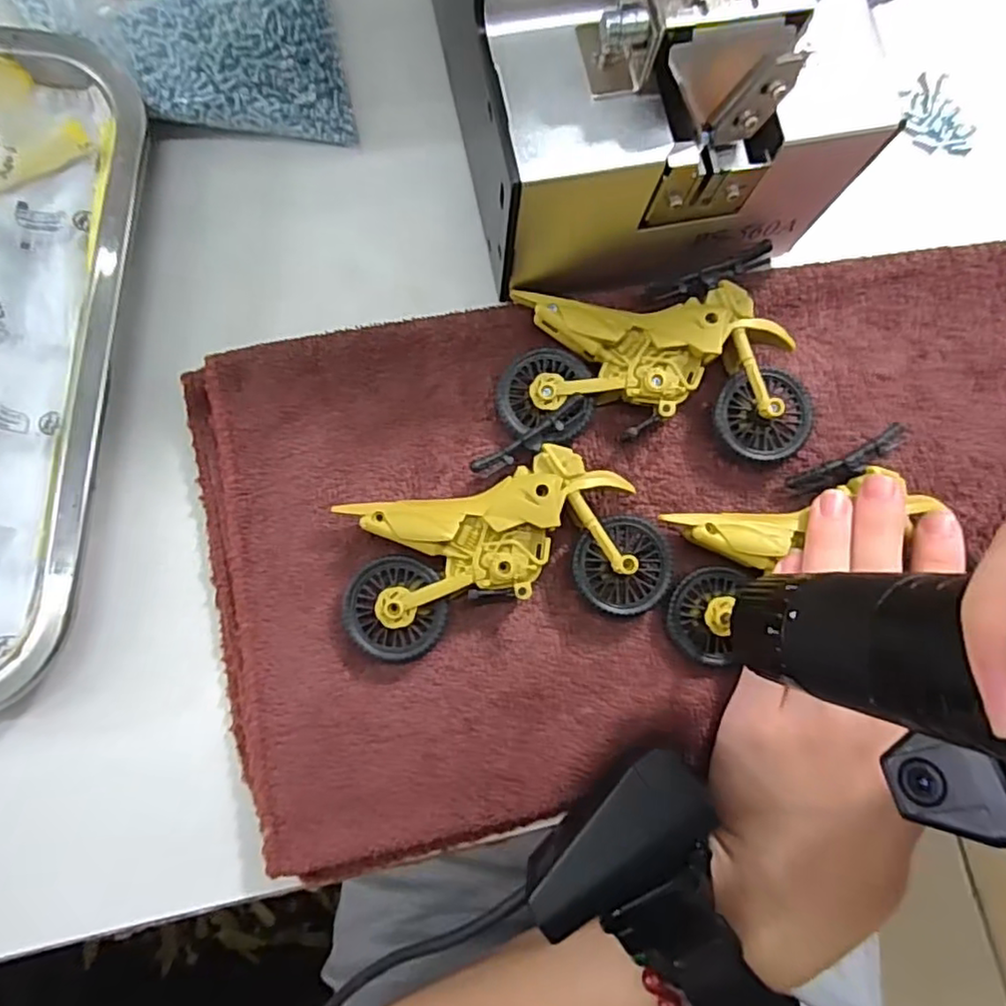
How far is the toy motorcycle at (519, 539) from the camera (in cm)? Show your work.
Endpoints: (341, 603), (665, 539)
Real size ≈ 12.2 cm
Size in the image = √((665 − 341)² + (603 − 539)²) = 330 px
Focal length ≈ 630 px
Depth = focal length × real size ÷ size in the image = 630 × 12.2 ÷ 330 = 23.3 cm
